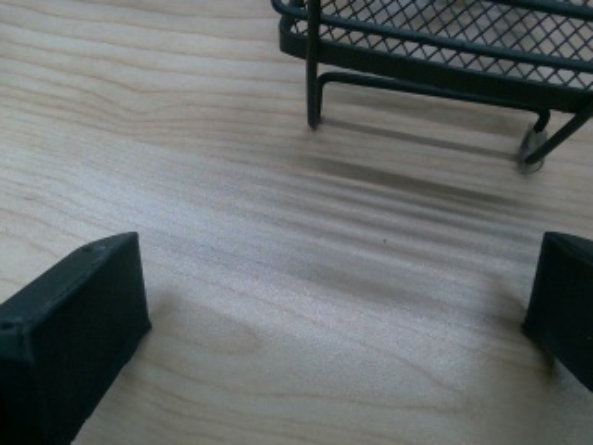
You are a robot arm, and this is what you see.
Depth to pixel (430,362), please. Roughly is fine.
Answer:
9 cm
Depth to pixel (430,334), please. Roughly is fine.
Answer:
9 cm
Depth to pixel (264,280), please. Roughly is fine.
Answer:
10 cm
Depth to pixel (75,382), please. Roughly is fine.
Answer:
6 cm
Depth to pixel (521,212), please. Roughly is fine.
Answer:
11 cm
Depth to pixel (391,317), please. Roughly is fine.
Answer:
10 cm
